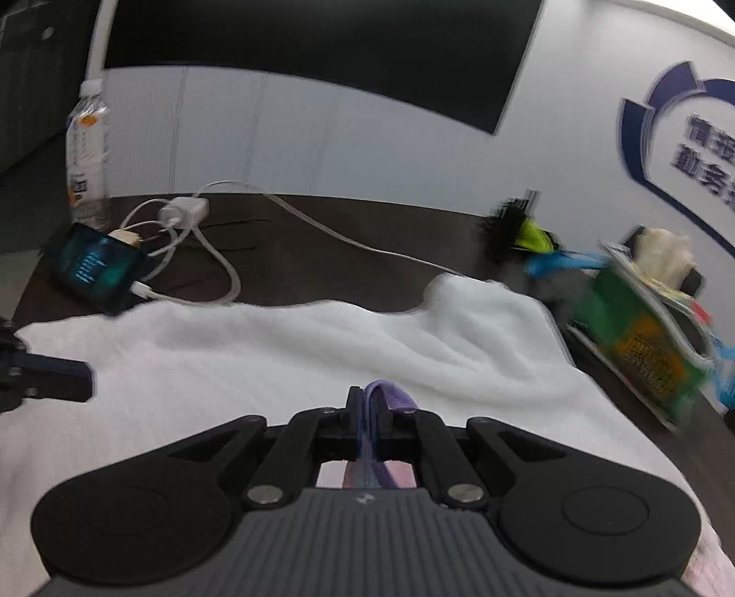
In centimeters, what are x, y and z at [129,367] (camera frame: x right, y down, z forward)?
(-19.1, 4.5, 22.6)

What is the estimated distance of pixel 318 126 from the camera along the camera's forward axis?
164.4cm

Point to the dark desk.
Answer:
[299,257]

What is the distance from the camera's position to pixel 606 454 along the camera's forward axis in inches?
11.25

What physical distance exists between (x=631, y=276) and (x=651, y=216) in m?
2.019

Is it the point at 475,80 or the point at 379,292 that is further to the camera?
the point at 475,80

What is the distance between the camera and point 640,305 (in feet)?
1.281

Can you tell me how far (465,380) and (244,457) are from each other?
25.9cm

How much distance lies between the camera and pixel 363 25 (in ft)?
4.277

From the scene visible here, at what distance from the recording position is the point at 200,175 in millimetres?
1515

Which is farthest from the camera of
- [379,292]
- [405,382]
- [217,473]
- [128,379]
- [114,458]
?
[379,292]

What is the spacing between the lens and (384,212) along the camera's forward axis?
2.119 feet

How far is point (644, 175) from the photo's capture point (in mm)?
1616

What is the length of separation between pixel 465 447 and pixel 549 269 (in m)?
0.582

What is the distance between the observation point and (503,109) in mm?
2018

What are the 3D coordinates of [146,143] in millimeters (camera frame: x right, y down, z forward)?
(-1030, -789, 1220)

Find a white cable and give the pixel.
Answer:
(234,278)

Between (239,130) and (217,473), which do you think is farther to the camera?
(239,130)

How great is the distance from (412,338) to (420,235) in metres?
0.326
